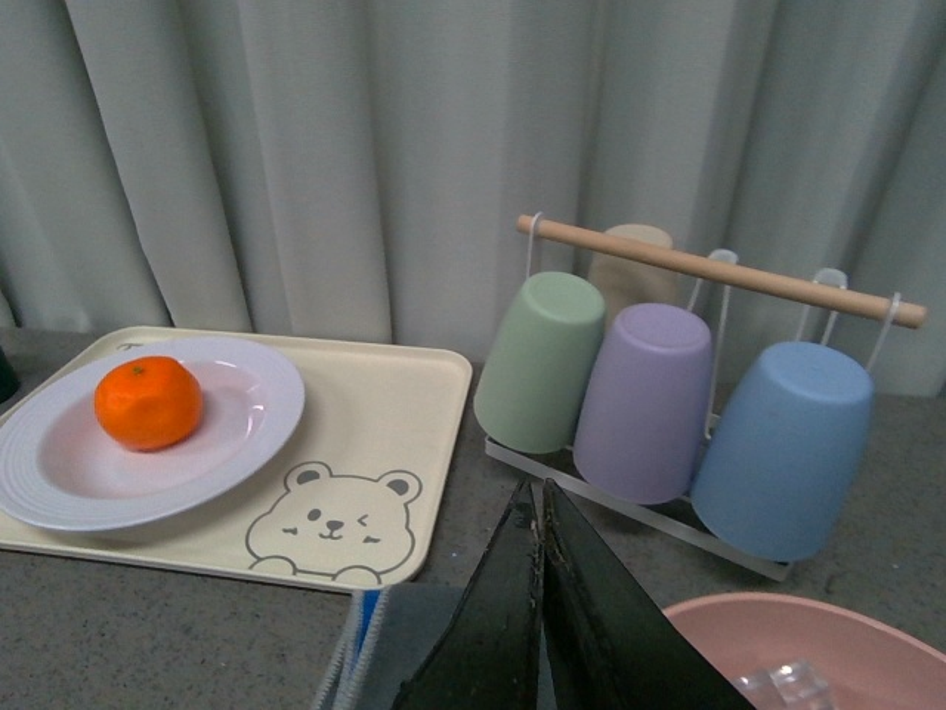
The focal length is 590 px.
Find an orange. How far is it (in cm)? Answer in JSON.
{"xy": [150, 400], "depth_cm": 44.6}
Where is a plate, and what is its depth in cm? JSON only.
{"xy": [70, 479], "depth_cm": 43.2}
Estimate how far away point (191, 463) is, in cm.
46.4
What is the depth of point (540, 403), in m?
0.375
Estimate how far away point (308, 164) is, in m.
0.476
